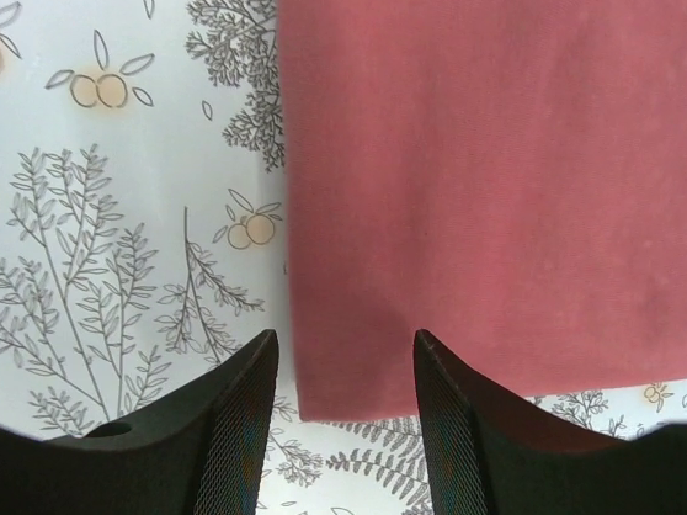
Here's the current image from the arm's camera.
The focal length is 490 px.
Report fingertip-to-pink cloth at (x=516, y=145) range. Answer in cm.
8.3

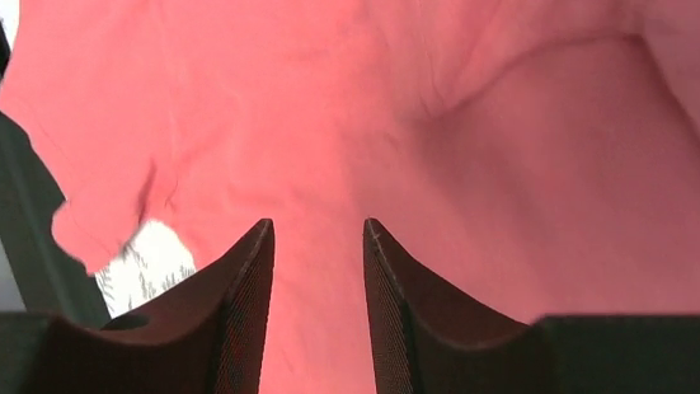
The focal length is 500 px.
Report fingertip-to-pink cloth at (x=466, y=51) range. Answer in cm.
8.7

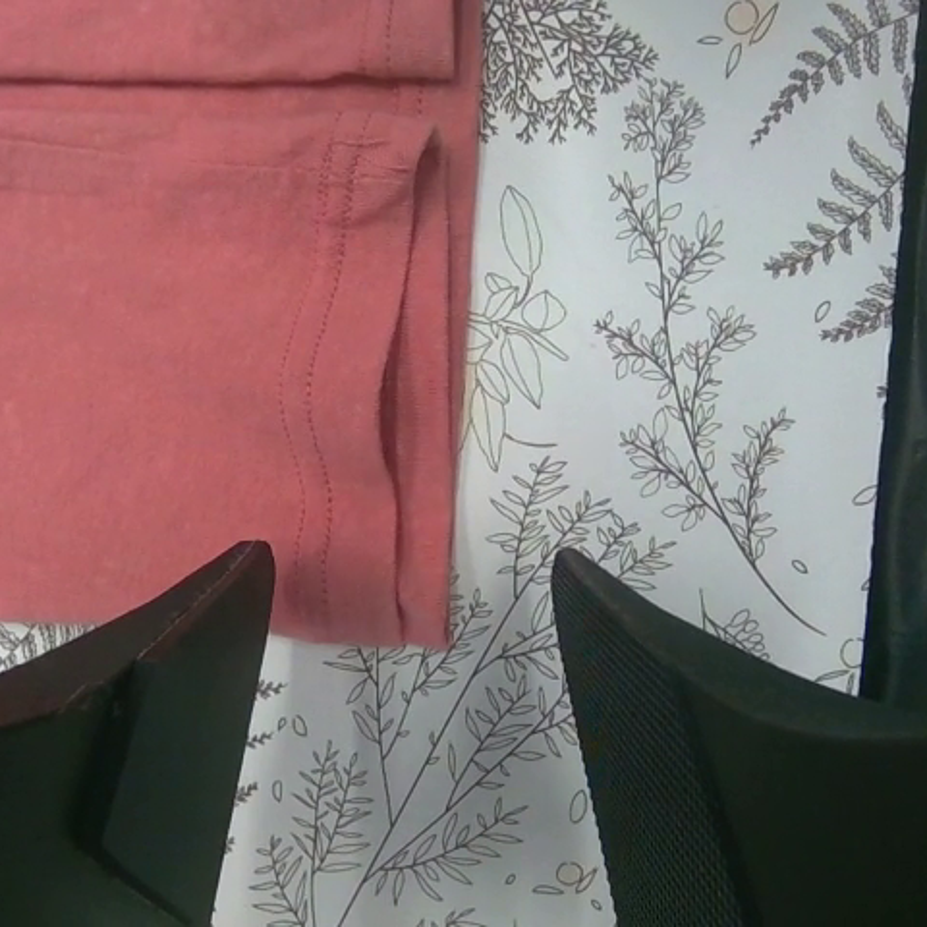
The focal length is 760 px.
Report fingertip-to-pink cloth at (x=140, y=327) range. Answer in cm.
8.6

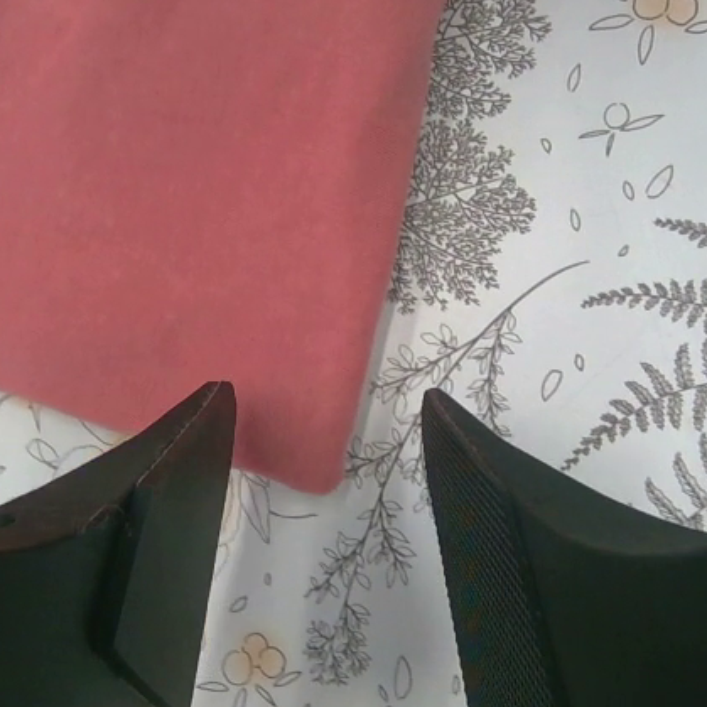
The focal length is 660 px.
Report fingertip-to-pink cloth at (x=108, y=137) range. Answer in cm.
9.9

